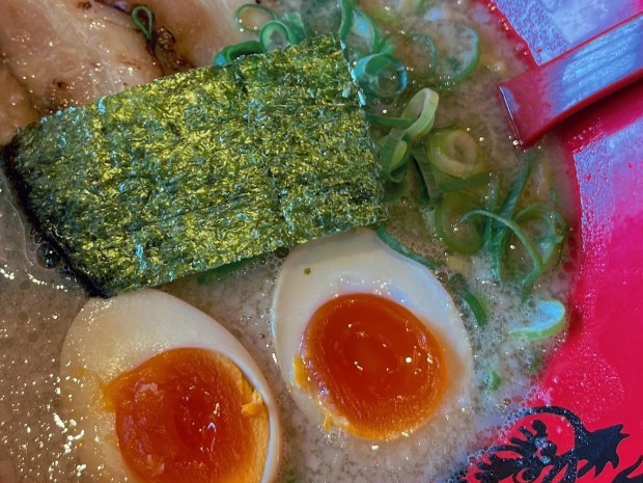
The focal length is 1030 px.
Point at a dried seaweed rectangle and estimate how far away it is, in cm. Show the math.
Position in the image: (202, 167)
Opposite edges: (24, 206), (368, 132)
Span in pixels = √((368 − 24)² + (206 − 132)²) = 352 px
True span ≈ 7.2 cm
Distance = focal length × true span / span in pixels = 1030 × 7.2 / 352 = 21.1 cm
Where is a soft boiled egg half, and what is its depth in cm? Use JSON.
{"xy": [168, 410], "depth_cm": 20.4}
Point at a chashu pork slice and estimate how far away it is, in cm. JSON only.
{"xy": [22, 39], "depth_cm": 23.1}
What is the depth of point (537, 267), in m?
0.219
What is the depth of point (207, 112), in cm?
21.2
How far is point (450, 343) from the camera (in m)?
0.214
